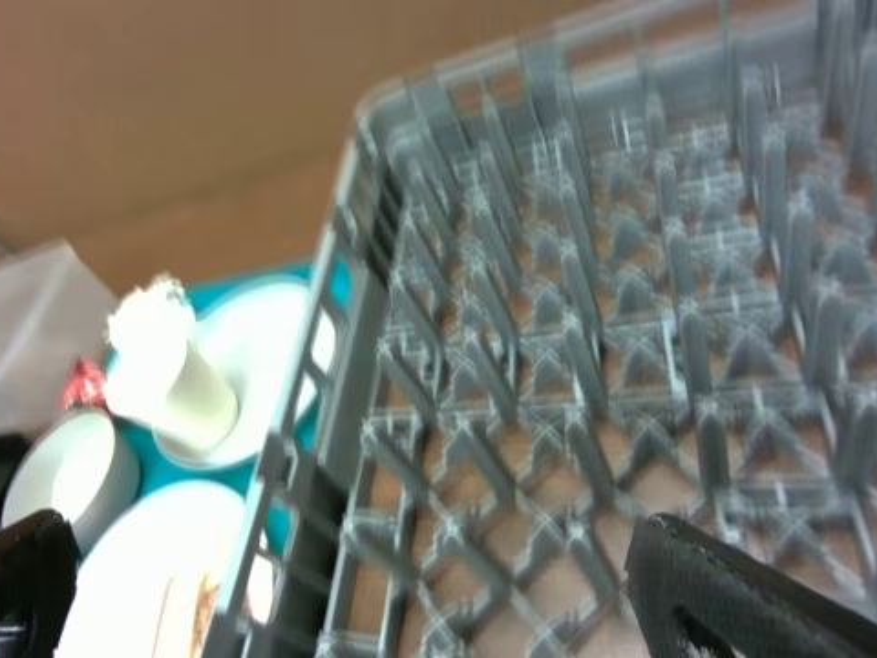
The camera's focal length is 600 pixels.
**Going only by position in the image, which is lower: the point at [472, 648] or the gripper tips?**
the point at [472, 648]

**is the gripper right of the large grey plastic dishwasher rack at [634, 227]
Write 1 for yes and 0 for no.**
0

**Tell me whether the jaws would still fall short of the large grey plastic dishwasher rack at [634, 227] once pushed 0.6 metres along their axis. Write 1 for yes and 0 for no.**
0

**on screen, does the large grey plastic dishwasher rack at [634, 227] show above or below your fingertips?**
above

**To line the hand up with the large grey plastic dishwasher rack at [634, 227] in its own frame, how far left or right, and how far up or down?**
0.191 metres right, 0.035 metres down

